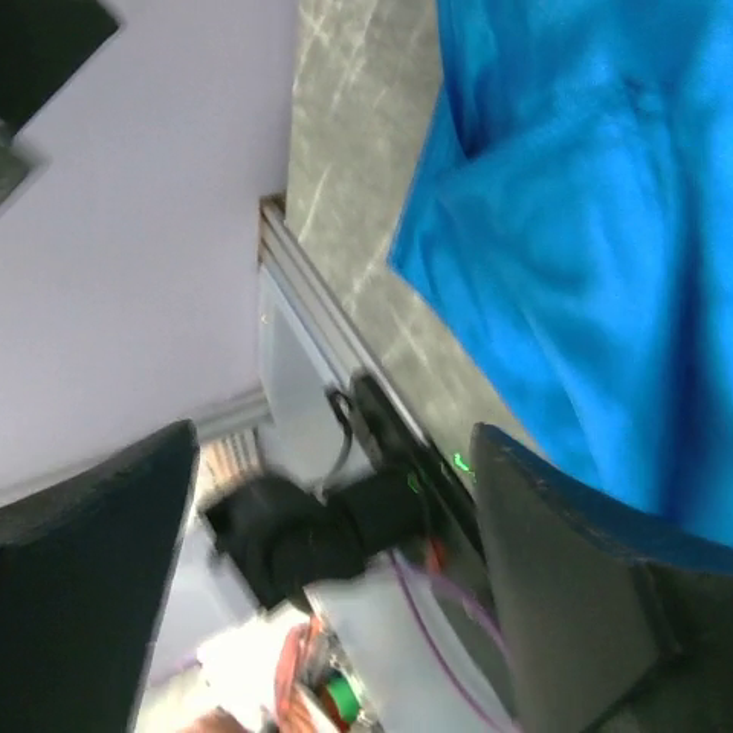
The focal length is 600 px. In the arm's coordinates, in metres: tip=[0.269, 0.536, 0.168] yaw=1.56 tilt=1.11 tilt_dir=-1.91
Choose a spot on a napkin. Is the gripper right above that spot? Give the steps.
Napkin: pixel (616, 229)
Going straight down, the gripper lands at: (708, 312)
Gap right in the image ≈ -0.043 m
Gap up in the image ≈ 0.016 m
Image right, in the arm's axes = (cos(yaw), sin(yaw)) = (cos(1.56), sin(1.56)) = (0.011, 1.000)
Image up, in the arm's axes = (-sin(yaw), cos(yaw)) = (-1.000, 0.011)
Move = gap right × image right + gap up × image up = -0.043 × (0.011, 1.000) + 0.016 × (-1.000, 0.011) = (-0.016, -0.043) m
Target = tip + move = (0.269, 0.536) + (-0.016, -0.043) = (0.253, 0.493) m
Length of the move = √((-0.016)² + (-0.043)²) = 0.046 m
Lined up (within 0.02 m)? 0.046 ≥ 0.02, so no
